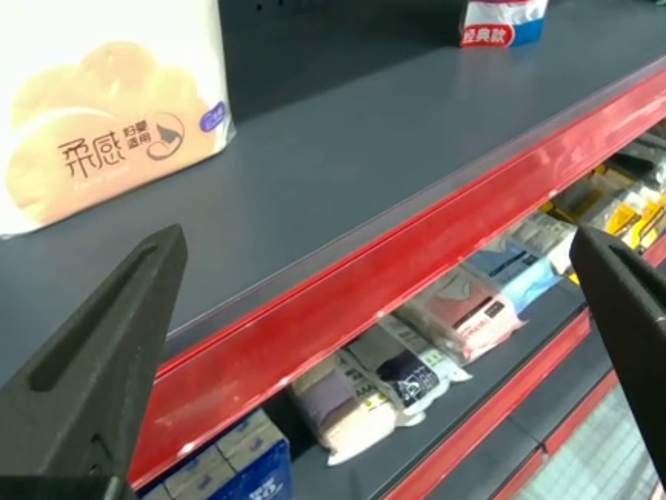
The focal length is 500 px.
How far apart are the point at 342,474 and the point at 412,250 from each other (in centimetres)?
41.6

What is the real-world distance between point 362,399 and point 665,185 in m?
0.691

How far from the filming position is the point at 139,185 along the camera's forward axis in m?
0.289

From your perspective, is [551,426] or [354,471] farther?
[551,426]

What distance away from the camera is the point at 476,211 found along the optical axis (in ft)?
0.980

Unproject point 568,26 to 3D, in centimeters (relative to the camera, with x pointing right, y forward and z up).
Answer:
(22.5, 47.3, 21.2)

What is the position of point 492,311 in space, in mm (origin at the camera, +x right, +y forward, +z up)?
(231, 714, -89)

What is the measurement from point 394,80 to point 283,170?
14.5 centimetres

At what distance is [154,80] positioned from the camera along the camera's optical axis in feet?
0.854

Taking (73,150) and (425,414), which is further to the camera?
(425,414)

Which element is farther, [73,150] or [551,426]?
[551,426]

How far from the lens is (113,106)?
255 millimetres

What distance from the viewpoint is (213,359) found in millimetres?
217

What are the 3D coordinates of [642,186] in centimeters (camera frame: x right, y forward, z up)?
(54.5, 86.6, 11.1)

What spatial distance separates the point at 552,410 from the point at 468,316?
1.765ft

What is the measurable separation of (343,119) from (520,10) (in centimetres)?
20.3

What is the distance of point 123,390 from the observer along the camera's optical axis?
9.0 centimetres

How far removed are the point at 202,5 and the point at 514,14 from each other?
0.937 ft

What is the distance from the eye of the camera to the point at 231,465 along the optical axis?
0.462 metres

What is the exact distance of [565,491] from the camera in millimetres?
1067

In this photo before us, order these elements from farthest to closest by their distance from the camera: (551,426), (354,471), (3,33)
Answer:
1. (551,426)
2. (354,471)
3. (3,33)

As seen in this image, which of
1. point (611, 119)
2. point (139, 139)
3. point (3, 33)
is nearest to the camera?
point (3, 33)

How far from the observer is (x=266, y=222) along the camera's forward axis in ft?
0.873
